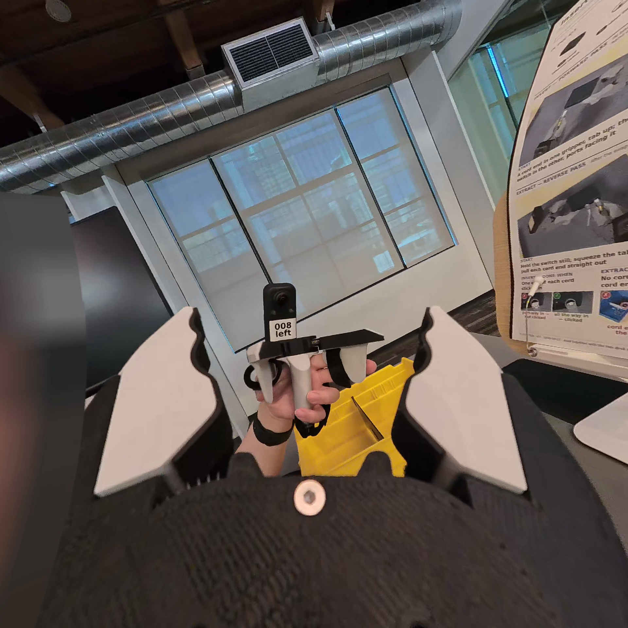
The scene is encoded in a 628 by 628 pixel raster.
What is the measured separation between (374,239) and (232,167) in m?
1.79

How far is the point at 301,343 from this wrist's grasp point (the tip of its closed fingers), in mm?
185

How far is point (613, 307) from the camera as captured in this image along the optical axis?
0.26 meters

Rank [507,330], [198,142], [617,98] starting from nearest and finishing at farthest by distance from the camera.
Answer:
[617,98], [507,330], [198,142]

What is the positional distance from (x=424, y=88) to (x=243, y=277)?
9.460ft

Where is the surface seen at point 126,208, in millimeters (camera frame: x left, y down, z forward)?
(1731, -970, 2431)

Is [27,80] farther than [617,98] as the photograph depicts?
Yes

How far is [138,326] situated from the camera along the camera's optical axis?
1375mm

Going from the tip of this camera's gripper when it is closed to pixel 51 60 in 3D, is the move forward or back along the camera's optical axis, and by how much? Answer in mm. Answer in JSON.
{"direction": "forward", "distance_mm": 1824}

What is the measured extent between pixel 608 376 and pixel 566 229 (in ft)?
0.98

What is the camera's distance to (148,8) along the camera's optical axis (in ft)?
6.51

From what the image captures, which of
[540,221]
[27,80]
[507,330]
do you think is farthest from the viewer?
[27,80]

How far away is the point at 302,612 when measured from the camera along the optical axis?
3.8 centimetres

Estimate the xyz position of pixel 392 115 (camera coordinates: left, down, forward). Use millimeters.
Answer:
(-932, -2351, 3122)

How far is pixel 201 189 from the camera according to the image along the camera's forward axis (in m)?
2.85

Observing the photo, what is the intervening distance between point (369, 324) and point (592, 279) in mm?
2867

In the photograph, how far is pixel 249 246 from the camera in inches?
116.35

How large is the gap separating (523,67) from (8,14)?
16.424 ft

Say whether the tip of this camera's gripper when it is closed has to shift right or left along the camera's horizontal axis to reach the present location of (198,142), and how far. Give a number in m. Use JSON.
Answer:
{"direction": "left", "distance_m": 1.194}

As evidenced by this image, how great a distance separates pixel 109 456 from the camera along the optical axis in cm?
6.1

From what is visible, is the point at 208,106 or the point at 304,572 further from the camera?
the point at 208,106

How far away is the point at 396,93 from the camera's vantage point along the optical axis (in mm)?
3018

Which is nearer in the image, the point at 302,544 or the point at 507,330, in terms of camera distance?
the point at 302,544

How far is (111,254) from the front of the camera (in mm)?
1337

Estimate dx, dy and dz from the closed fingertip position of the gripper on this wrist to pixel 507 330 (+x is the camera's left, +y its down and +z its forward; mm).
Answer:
(-282, 31, 237)

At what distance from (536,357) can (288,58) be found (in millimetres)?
2701

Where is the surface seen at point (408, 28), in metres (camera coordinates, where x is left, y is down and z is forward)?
(-0.827, -2.491, 2.300)
